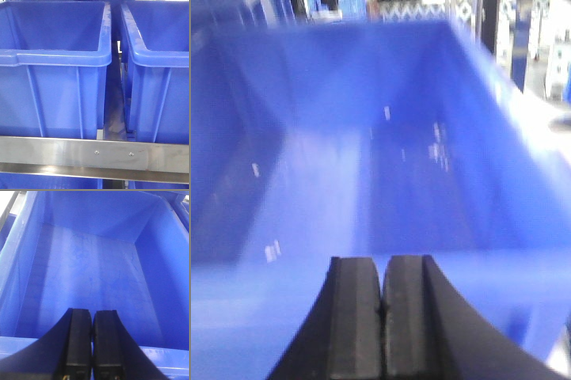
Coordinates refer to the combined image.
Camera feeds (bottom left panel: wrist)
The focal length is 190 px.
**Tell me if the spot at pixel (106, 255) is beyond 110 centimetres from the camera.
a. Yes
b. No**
b

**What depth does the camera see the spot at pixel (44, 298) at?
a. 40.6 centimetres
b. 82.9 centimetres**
a

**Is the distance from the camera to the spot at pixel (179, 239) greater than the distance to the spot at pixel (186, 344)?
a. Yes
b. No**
a

